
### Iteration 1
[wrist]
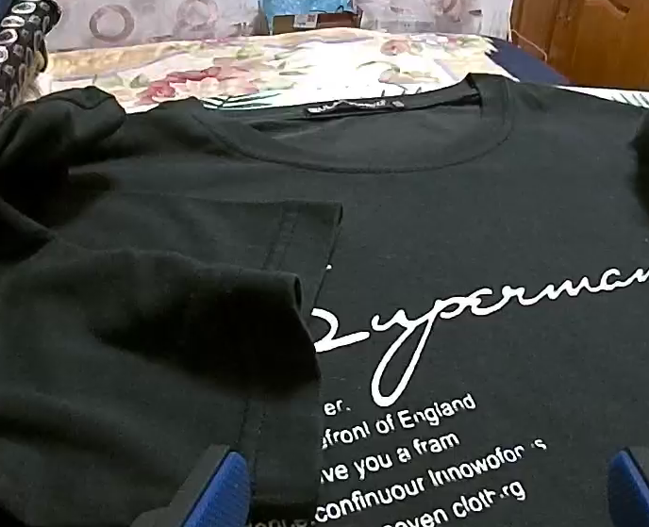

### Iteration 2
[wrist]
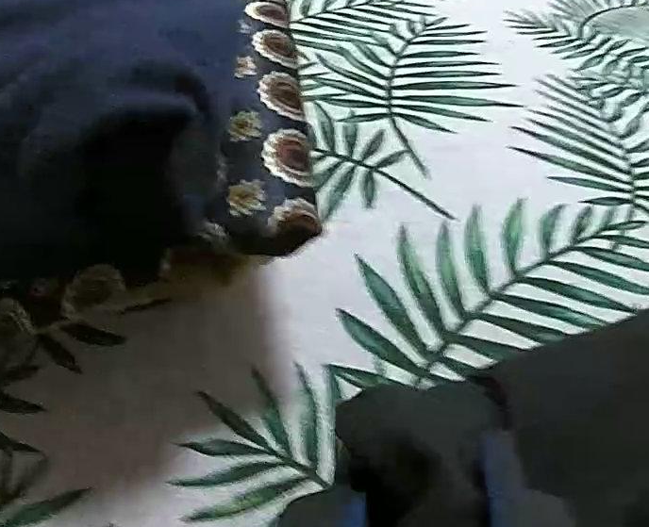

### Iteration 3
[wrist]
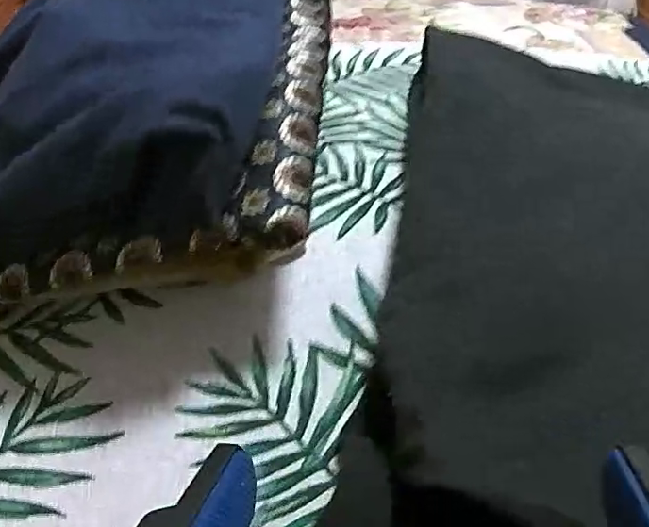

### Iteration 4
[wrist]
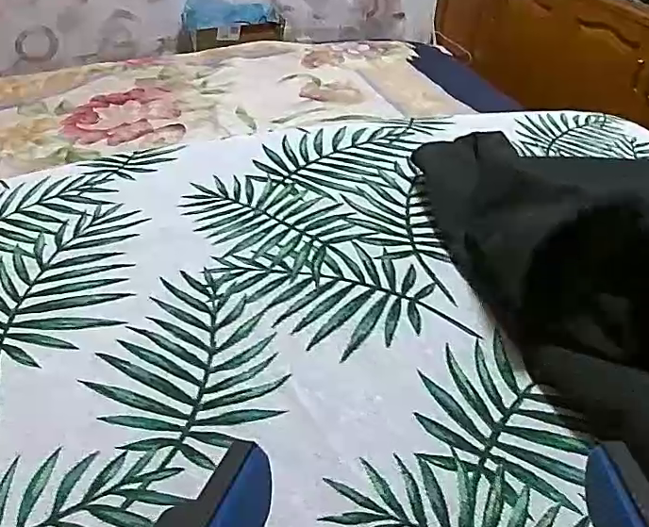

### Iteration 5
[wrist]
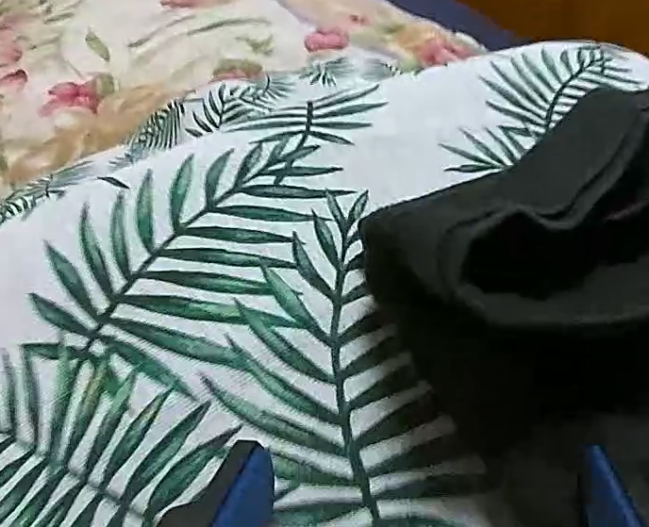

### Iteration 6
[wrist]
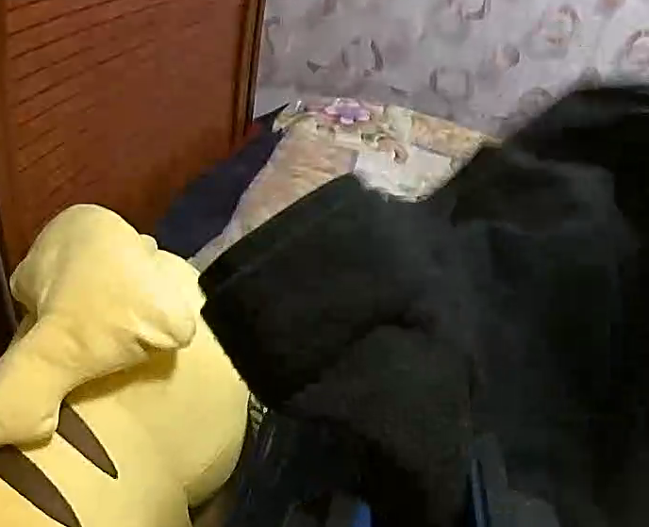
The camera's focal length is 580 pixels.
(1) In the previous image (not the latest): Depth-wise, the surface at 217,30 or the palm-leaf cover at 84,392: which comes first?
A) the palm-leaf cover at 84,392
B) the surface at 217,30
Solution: A
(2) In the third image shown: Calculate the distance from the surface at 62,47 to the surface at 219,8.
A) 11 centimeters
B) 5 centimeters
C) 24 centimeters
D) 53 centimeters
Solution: B
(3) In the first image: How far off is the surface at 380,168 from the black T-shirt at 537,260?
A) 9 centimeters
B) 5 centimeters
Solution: A
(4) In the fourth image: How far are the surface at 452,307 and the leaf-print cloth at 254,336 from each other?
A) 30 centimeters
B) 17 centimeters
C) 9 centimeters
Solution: C
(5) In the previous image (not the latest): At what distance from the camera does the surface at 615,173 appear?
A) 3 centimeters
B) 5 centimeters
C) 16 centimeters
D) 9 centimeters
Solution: C
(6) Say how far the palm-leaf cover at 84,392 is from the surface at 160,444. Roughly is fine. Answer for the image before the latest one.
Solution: 3 centimeters
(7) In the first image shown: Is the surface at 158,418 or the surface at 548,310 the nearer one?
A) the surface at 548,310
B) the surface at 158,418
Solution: B
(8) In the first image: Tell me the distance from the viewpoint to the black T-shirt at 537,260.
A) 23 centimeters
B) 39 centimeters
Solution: A
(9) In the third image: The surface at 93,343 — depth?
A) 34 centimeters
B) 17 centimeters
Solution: B
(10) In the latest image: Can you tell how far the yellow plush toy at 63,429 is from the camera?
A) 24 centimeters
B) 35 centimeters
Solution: B
